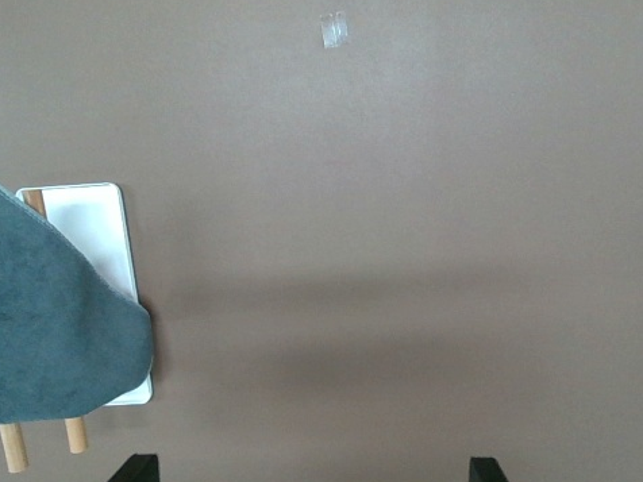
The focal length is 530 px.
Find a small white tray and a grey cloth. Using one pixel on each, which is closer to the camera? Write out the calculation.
Small white tray: pixel (85, 212), depth ≈ 52.8 cm
Grey cloth: pixel (58, 343), depth ≈ 42.4 cm
Compare the depths: 42.4 < 52.8
Closer: grey cloth
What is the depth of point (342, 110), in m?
0.509
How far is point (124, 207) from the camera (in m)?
0.532
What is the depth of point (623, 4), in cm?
48.5
